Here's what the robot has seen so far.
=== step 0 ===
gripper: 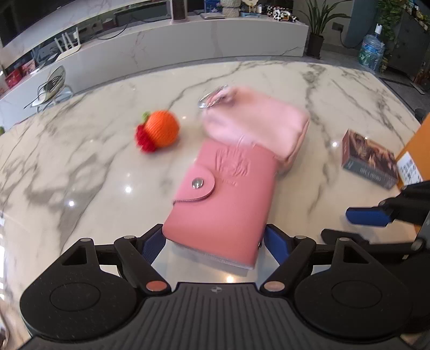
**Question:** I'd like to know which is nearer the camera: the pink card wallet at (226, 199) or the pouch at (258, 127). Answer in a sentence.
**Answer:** When the pink card wallet at (226, 199) and the pouch at (258, 127) are compared by distance to the camera, the closer is the pink card wallet.

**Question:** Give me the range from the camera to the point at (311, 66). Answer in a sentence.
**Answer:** In camera coordinates, the point at (311, 66) has a depth of 15.4 in.

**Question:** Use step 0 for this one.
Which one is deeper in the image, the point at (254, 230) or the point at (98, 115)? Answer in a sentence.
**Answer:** Seen from the camera, of the point at (98, 115) and the point at (254, 230) the further one is the point at (98, 115).

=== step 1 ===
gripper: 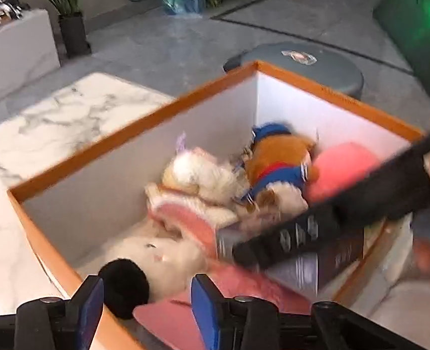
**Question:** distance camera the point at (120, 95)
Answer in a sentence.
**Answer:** The distance between the camera and the point at (120, 95) comes out to 23.2 in.

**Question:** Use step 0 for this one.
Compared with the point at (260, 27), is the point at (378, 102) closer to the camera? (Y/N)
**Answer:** Y

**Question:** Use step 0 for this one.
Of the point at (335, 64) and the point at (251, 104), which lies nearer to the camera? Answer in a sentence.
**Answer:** Looking at the point at (335, 64) and the point at (251, 104), what sits nearer the lens is the point at (251, 104).

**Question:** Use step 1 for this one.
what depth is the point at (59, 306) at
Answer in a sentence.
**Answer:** From the look of it, the point at (59, 306) is 3.8 in from the camera.

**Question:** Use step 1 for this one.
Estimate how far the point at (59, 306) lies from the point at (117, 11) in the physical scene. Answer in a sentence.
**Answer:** Measured point to point, the point at (117, 11) and the point at (59, 306) are 94.1 in apart.

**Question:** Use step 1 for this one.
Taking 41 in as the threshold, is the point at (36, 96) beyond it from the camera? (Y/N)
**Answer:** Y

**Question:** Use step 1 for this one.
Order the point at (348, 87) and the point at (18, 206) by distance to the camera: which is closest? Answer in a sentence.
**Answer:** Comparing the point at (348, 87) with the point at (18, 206), the nearer to the camera is the point at (18, 206).

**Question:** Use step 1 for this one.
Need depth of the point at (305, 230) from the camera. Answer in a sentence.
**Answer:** The camera is separated from the point at (305, 230) by 6.1 in.

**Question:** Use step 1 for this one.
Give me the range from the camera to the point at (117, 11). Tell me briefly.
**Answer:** The point at (117, 11) is at a depth of 85.1 in.

